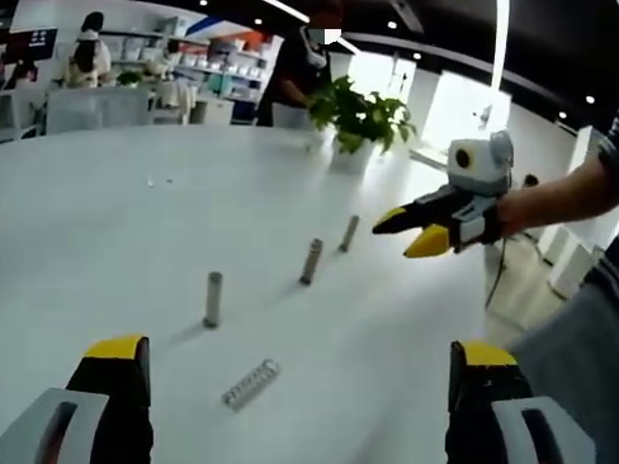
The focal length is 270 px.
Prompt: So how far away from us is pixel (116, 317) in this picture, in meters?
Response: Roughly 0.190 m from the viewpoint.

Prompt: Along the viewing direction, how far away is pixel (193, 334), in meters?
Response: 0.211 m.

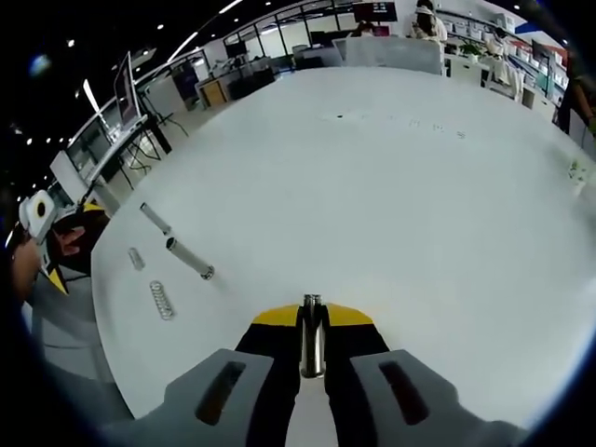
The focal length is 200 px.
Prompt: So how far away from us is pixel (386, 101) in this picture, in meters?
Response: Roughly 0.345 m from the viewpoint.

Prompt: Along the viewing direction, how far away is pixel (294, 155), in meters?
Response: 0.269 m.

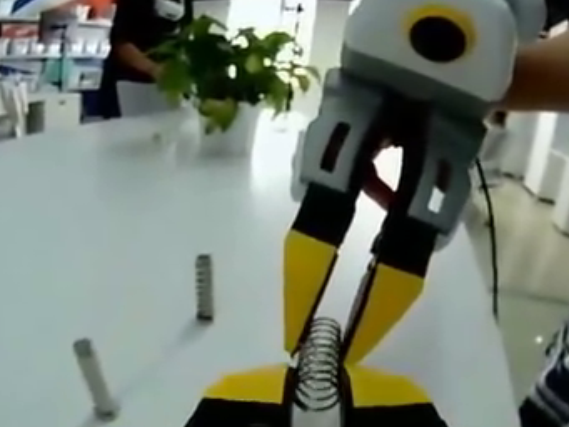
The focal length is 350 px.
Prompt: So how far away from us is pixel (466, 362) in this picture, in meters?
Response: Roughly 0.237 m from the viewpoint.

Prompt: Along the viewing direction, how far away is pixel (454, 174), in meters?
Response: 0.148 m.

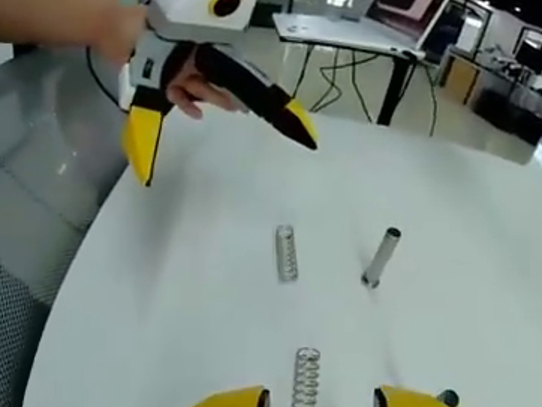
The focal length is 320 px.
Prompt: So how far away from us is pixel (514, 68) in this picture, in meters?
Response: Roughly 3.678 m from the viewpoint.

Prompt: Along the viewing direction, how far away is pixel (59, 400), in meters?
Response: 0.142 m.

